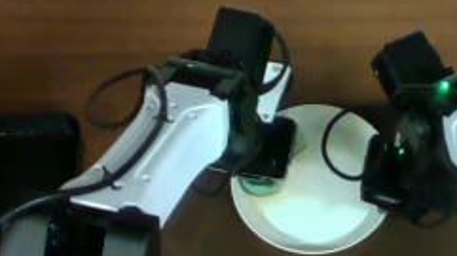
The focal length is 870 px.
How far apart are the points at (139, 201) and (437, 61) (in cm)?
34.3
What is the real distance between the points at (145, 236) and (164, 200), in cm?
7.5
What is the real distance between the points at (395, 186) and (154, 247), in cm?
38.0
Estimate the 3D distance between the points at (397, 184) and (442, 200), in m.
0.051
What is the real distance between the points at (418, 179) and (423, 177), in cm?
0.6
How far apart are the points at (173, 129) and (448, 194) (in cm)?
34.5
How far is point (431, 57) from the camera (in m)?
0.786
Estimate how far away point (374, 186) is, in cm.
86.4
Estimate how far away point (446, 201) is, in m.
0.879
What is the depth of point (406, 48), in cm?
78.7
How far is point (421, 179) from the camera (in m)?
0.830
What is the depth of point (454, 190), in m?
0.887
